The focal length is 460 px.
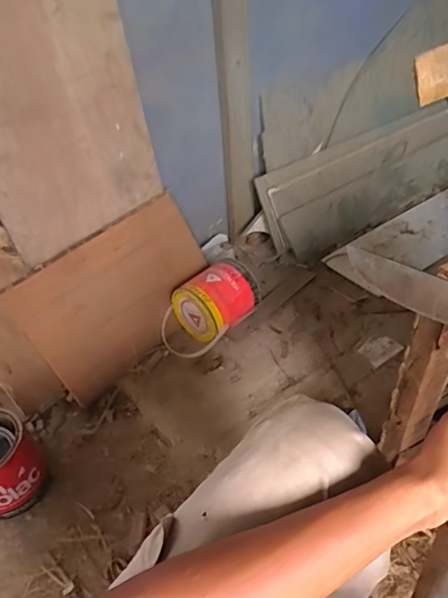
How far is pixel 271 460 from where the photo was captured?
0.365 metres

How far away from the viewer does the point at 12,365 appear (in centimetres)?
96.8

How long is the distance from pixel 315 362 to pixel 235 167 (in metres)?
0.592

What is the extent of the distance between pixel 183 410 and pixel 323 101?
3.086ft

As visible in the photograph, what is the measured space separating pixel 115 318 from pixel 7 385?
264 mm

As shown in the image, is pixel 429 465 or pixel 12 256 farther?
pixel 12 256

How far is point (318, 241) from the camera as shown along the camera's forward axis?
1334 millimetres

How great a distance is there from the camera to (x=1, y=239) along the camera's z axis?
88.5 centimetres

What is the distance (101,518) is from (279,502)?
0.611m

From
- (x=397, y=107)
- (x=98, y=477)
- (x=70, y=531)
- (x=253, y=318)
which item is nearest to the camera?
(x=70, y=531)

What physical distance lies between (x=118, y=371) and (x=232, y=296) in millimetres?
315

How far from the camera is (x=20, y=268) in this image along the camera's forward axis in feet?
3.055

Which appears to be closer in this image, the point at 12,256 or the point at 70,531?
the point at 70,531

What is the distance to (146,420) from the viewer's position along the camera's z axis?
0.981m

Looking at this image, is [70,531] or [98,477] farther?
[98,477]

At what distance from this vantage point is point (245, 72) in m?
1.169

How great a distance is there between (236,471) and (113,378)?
29.00 inches

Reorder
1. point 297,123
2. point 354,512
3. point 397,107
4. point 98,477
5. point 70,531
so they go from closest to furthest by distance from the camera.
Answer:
point 354,512 < point 70,531 < point 98,477 < point 297,123 < point 397,107

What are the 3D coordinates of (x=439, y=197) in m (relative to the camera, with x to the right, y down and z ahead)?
(0.715, -0.331, 1.553)

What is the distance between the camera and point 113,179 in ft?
3.424

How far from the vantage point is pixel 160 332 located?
1096 millimetres

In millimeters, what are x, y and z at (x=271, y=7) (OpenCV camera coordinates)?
(114, -682, 1162)

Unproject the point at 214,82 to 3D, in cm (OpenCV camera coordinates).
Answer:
(-2.3, -52.8, 119.5)
